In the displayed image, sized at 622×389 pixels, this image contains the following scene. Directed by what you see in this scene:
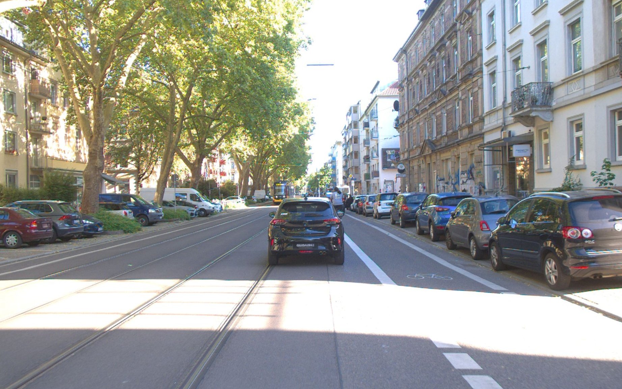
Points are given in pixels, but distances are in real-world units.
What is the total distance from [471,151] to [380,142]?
42369 millimetres

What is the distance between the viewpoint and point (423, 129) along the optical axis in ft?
157

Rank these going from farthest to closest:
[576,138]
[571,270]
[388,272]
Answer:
1. [576,138]
2. [388,272]
3. [571,270]

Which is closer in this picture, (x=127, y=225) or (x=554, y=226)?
(x=554, y=226)

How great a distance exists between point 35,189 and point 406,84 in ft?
115

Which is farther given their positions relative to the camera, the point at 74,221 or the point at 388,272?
the point at 74,221

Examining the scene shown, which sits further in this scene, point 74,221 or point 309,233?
point 74,221

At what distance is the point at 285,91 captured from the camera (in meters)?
50.6

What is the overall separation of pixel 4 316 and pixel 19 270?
6.74m

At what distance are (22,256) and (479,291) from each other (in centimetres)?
1476

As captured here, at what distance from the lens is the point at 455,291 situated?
8.93 metres

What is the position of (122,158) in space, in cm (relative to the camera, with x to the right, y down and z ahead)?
(-2243, -405, 6527)

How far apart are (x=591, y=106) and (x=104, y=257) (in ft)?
57.4

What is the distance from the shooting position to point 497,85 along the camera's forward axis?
2927 cm

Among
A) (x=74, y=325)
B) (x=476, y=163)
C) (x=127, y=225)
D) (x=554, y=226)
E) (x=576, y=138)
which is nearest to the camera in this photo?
(x=74, y=325)

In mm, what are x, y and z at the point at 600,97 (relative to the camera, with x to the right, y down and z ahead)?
(10396, -3305, 19417)

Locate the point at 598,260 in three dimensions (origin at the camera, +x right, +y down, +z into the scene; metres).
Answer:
(4.57, 1.01, 8.63)

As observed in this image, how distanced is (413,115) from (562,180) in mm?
29263

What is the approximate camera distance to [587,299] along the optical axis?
27.5 ft

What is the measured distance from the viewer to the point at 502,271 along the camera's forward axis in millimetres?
11671

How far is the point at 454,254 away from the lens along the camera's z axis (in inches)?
582

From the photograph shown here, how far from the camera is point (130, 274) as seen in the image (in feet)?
37.1

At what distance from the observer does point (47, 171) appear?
39888mm
